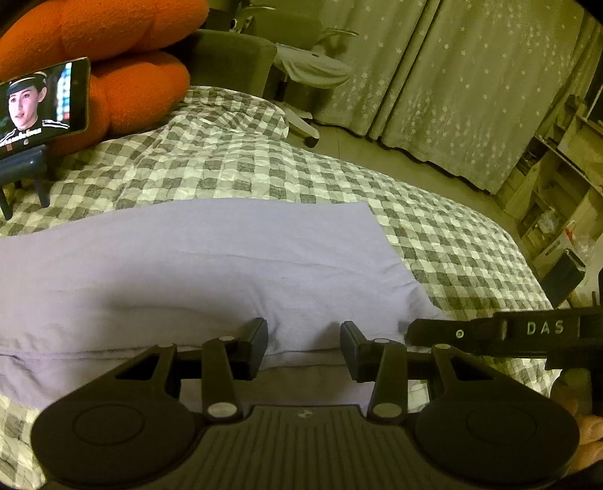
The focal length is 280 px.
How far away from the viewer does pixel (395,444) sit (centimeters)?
4.6cm

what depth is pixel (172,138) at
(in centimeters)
30.3cm

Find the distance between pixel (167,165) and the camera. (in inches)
9.7in

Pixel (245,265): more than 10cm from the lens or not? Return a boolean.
true

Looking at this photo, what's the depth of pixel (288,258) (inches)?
8.0in

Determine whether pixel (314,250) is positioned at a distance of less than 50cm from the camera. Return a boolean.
true

